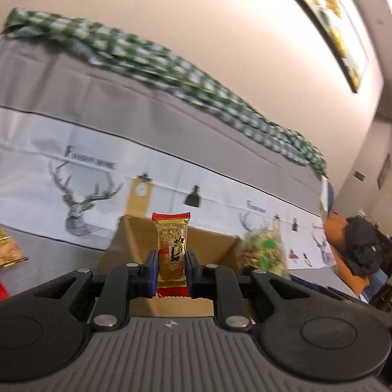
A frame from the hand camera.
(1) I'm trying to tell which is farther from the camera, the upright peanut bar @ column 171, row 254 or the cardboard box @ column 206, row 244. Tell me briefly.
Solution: The cardboard box is further.
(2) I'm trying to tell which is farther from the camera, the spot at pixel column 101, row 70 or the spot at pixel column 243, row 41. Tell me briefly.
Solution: The spot at pixel column 243, row 41 is further.
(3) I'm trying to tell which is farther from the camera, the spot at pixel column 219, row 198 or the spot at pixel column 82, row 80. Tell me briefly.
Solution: The spot at pixel column 219, row 198 is further.
